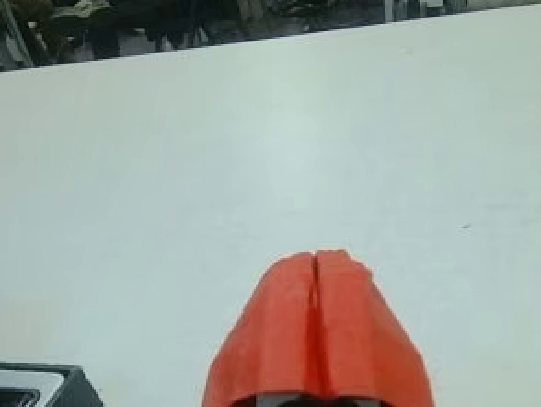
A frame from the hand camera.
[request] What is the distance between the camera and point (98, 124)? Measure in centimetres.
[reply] 51 centimetres
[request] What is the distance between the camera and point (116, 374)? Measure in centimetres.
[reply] 20 centimetres
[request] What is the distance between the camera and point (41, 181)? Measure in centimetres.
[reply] 41 centimetres
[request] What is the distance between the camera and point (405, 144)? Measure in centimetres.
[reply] 34 centimetres
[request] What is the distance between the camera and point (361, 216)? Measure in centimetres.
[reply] 27 centimetres
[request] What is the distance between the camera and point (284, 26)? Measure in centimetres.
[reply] 298 centimetres
